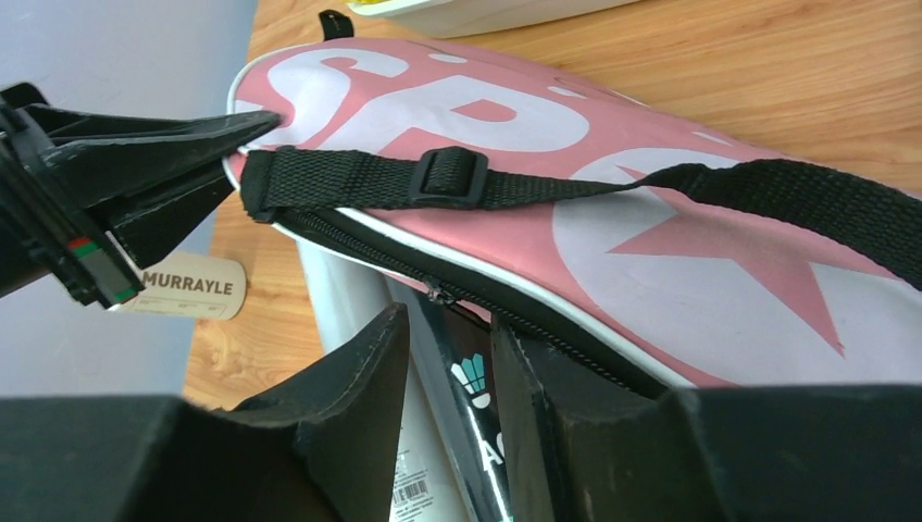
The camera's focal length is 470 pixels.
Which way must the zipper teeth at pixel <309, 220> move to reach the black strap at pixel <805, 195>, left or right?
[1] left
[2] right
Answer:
2
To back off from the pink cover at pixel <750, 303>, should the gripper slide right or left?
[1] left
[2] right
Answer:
1
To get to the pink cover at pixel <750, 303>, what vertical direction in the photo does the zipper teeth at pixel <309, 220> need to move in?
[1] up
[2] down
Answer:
2
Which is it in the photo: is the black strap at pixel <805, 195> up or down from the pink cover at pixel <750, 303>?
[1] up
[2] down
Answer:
1
